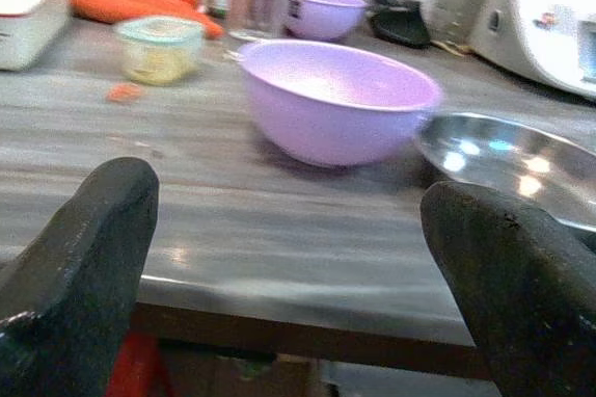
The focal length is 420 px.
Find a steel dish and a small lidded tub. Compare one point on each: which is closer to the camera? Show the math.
Steel dish: at (513, 157), depth ≈ 32.9 cm
Small lidded tub: at (156, 48), depth ≈ 36.9 cm
Comparison: 32.9 < 36.9
Closer to the camera: steel dish
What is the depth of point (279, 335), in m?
0.20
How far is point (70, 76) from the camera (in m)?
0.38
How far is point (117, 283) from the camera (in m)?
0.07
